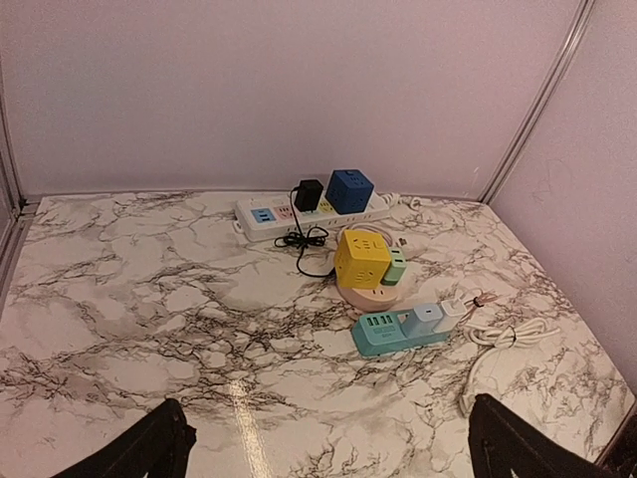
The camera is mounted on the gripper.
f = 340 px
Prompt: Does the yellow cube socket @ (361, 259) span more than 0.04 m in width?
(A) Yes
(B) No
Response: (A)

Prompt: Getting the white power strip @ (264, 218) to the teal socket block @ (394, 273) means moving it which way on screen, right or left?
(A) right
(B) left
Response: (A)

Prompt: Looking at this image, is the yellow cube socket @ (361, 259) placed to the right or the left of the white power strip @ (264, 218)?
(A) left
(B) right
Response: (B)

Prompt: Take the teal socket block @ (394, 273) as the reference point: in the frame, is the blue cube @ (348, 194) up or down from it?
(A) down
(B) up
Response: (B)

